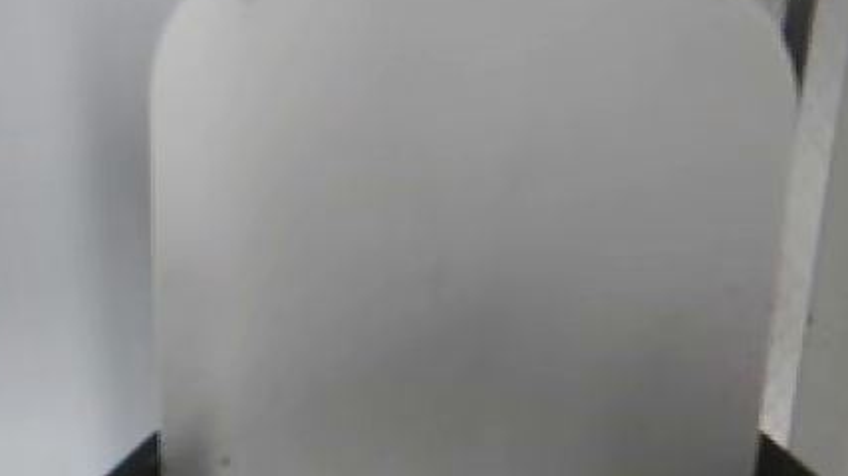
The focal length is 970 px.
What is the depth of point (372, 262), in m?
0.094
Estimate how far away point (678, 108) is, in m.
0.092
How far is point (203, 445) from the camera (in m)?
0.098
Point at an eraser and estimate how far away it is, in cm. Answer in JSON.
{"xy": [453, 278], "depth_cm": 9.4}
